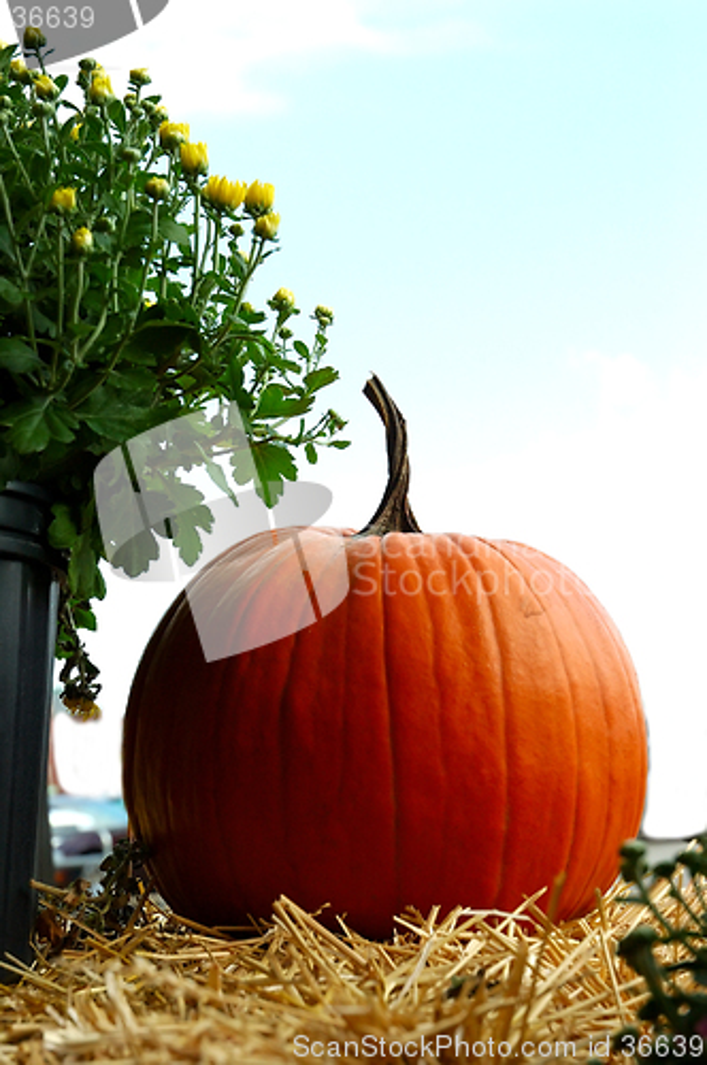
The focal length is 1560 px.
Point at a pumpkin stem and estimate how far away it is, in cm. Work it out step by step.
Pixel: (397, 469)
Opposite edges: (377, 378), (395, 531)
Span in the image = sqrt((395 - 377)^2 + (531 - 378)^2) = 154 px
Physical span: about 9.5 cm
Depth = focal length * physical span / span in the image = 1560 * 9.5 / 154 = 96.2 cm
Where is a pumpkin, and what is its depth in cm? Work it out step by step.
Pixel: (384, 727)
Opposite edges: (124, 752), (639, 706)
Span in the image = sqrt((639 - 124)^2 + (752 - 706)^2) = 517 px
Physical span: about 28.4 cm
Depth = focal length * physical span / span in the image = 1560 * 28.4 / 517 = 85.7 cm
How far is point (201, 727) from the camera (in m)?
0.865
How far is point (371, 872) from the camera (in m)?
0.838
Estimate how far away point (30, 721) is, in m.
0.827
